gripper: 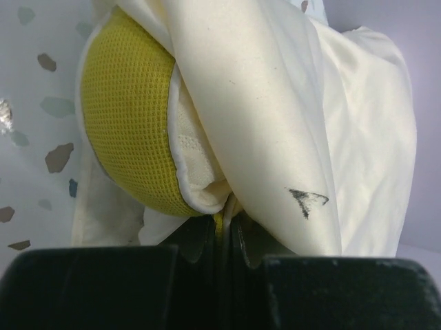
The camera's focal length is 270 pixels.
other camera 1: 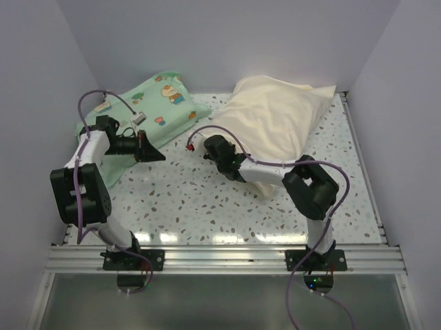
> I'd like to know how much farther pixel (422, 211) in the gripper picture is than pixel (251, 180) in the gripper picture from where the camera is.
approximately 482 millimetres
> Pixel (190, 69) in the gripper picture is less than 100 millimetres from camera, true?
yes
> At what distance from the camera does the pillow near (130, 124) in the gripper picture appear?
approximately 82 millimetres
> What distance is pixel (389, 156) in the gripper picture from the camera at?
approximately 343 millimetres
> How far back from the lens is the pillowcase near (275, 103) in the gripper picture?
approximately 78 millimetres
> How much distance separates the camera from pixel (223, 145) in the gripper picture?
approximately 81 millimetres
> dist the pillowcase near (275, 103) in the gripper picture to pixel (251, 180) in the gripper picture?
approximately 24 millimetres
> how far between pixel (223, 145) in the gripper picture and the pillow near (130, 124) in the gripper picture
approximately 29 millimetres
